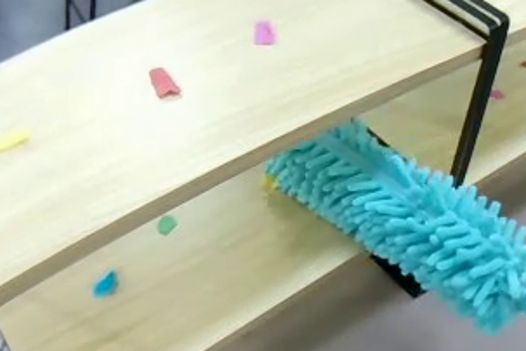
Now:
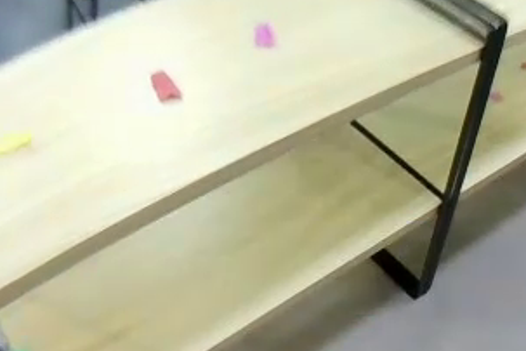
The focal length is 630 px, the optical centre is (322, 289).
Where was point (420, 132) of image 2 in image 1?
[421, 130]
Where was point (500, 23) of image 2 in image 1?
[502, 20]
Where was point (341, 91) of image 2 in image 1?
[342, 88]
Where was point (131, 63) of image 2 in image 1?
[129, 60]
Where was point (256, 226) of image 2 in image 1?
[255, 224]
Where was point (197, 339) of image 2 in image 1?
[195, 338]
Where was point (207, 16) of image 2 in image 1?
[206, 13]
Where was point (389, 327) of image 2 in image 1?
[389, 326]
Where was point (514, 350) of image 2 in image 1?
[514, 349]
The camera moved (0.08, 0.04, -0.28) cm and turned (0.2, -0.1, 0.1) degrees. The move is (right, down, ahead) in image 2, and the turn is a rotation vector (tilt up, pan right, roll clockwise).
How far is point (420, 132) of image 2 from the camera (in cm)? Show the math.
In image 1: (421, 130)
Lens distortion: small
Corrected for the turn = (421, 130) rotated by (-0.2, 0.1, -0.1) degrees = (422, 132)
Disparity in x = 422 − 420 = 2 px, too small to triangulate
Depth ≈ 64.5 cm
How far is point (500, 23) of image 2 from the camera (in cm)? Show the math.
In image 1: (502, 20)
Lens distortion: too large to triangulate
Depth ≈ 42.6 cm
